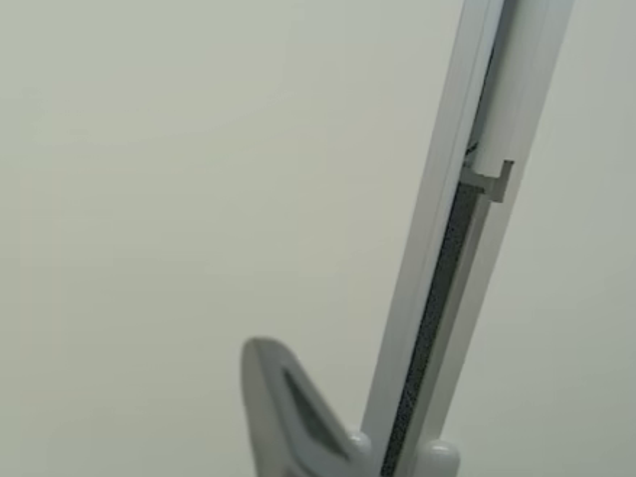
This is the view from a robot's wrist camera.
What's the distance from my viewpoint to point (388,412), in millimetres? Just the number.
693

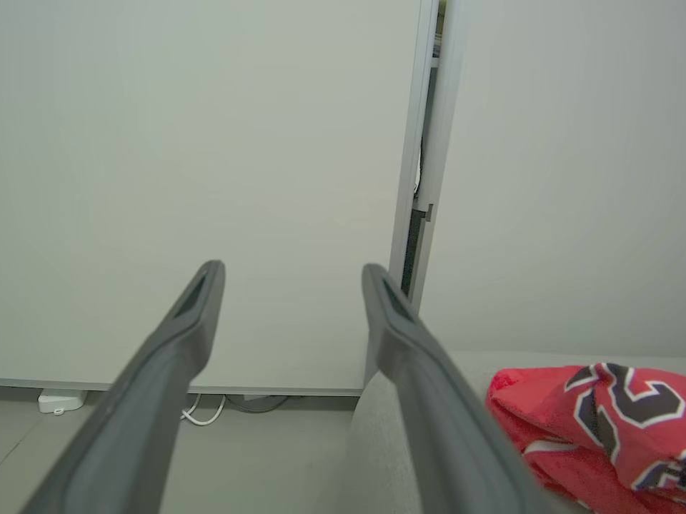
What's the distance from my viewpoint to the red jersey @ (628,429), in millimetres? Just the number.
223

